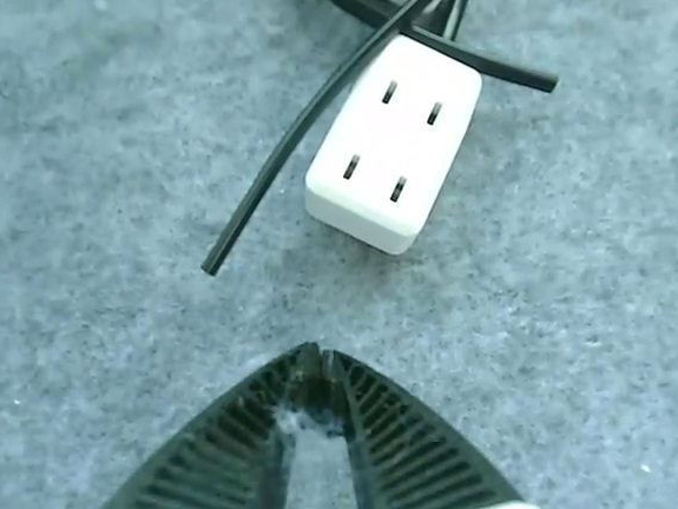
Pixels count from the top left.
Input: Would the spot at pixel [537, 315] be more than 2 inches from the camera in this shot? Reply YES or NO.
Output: YES.
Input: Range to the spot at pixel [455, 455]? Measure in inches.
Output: 3.6 inches.
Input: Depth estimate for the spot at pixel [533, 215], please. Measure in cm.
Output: 14.5 centimetres.
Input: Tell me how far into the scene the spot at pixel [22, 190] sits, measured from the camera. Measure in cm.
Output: 15.4 centimetres.
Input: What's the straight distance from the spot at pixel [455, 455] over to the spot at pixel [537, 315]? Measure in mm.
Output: 62 millimetres.
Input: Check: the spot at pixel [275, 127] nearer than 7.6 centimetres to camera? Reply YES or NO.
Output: NO.
